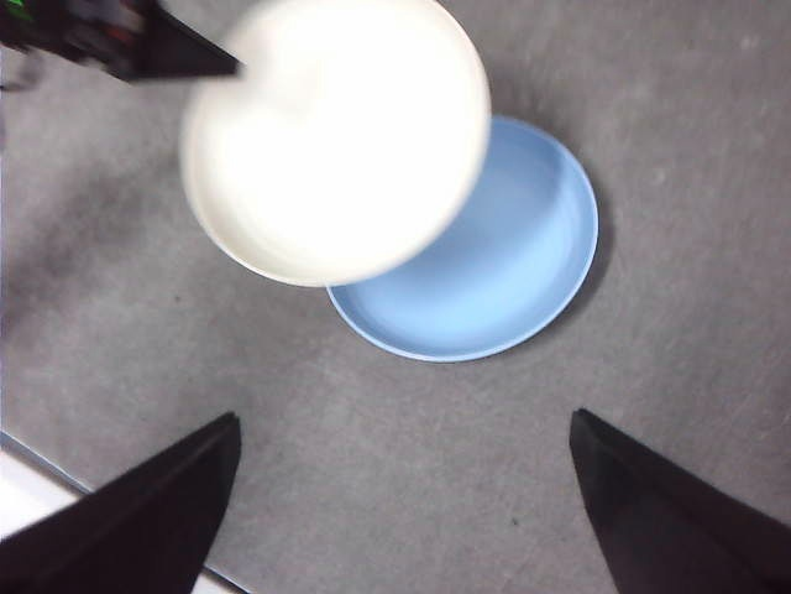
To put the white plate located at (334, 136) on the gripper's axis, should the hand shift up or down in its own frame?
Move up.
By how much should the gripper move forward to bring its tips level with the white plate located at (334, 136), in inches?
Looks like 10.8 inches.
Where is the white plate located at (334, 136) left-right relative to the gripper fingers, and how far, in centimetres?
Close to 4.7 centimetres left.
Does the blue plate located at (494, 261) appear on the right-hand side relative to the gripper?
yes
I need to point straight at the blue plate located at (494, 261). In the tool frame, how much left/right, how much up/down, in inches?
You'd move 2.6 inches right and 2.0 inches down.
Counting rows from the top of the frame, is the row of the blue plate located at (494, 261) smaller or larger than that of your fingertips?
The row number is smaller for the blue plate located at (494, 261).
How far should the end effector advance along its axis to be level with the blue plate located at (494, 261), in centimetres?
Estimated 28.1 centimetres.
